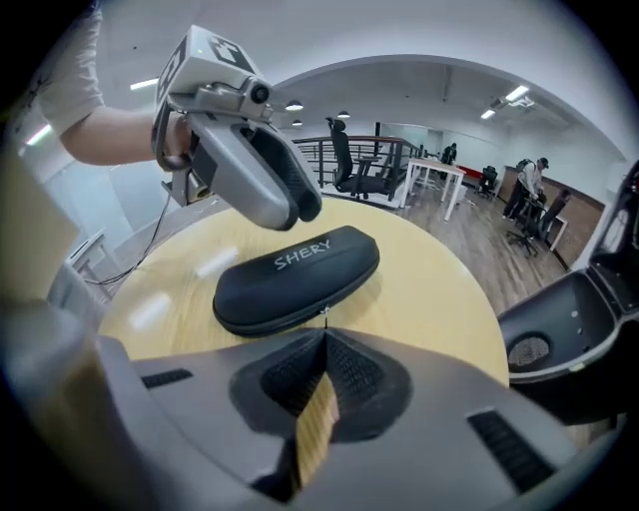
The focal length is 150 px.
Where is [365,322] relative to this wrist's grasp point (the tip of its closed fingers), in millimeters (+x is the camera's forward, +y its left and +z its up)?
(28, -47, -14)

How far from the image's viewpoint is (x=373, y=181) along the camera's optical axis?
1.62m

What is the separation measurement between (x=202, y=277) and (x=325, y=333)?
18.8 cm

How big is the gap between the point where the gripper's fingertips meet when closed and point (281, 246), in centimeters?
15.0

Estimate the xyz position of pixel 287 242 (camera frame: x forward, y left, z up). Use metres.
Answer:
(0.237, 0.060, 0.017)

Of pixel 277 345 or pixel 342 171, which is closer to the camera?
pixel 277 345

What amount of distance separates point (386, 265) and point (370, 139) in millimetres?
2330

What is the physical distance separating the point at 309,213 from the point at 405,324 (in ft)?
0.45

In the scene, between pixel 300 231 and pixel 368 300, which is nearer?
pixel 368 300

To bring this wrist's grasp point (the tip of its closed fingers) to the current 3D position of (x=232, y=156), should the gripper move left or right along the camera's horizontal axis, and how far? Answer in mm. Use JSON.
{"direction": "left", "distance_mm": 44}

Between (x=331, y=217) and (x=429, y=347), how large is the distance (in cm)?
26.3

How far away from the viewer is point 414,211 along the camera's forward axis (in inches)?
84.43

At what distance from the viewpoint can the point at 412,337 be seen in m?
0.12

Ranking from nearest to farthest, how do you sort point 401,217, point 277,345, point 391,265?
point 277,345 → point 391,265 → point 401,217

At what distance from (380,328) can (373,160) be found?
1.64m

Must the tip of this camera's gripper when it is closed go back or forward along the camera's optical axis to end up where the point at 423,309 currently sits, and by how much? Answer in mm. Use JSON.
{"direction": "forward", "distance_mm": 32}

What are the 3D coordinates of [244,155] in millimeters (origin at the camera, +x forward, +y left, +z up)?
(74, 48, 58)

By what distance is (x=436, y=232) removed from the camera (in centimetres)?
166.3

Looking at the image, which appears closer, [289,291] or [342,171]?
[289,291]

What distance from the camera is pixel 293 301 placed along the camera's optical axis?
104 millimetres

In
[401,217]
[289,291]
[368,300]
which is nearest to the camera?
[289,291]

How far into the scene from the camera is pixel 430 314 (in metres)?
0.13

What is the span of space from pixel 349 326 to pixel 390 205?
231.3 cm

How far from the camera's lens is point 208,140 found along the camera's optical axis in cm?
6.2

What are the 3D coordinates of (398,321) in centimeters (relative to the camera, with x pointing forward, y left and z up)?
(13.3, -7.3, -6.8)

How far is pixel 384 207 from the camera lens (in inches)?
82.83

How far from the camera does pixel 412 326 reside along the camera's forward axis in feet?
0.41
